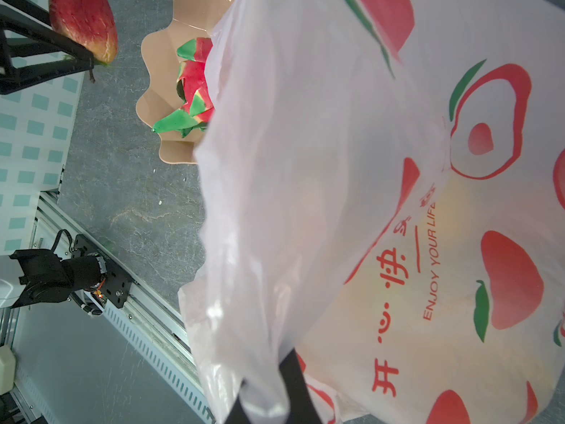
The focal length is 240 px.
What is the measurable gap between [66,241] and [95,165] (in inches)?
7.77

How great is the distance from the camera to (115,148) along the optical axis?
50.2 cm

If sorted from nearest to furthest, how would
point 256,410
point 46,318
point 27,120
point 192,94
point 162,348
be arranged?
point 256,410
point 192,94
point 162,348
point 27,120
point 46,318

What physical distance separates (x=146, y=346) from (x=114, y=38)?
0.489m

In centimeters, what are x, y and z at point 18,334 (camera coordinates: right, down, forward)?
(-76.6, 33.3, 68.6)

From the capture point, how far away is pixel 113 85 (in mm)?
503

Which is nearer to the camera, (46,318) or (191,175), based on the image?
(191,175)

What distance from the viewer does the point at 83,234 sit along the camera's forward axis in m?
0.550

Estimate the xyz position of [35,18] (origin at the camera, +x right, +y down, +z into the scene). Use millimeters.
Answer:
(-226, -165, 208)

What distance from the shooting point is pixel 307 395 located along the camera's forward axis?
6.7 cm

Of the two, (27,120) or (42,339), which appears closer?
(27,120)

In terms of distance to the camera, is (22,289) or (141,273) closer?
(22,289)

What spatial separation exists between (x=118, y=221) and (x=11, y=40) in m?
0.349

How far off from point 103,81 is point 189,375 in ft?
1.952

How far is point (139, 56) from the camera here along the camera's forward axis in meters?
0.468

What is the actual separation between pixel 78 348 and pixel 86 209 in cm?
31.3

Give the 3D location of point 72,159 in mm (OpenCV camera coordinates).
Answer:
(-513, -121, 568)

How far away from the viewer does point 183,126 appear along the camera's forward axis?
1.136 ft

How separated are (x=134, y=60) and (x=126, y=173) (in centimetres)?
21.4

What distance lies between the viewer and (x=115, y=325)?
51.3cm

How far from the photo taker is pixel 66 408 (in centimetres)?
59.3

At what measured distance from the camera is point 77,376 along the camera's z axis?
57.2cm

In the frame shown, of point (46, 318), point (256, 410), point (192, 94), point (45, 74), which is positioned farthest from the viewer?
point (46, 318)
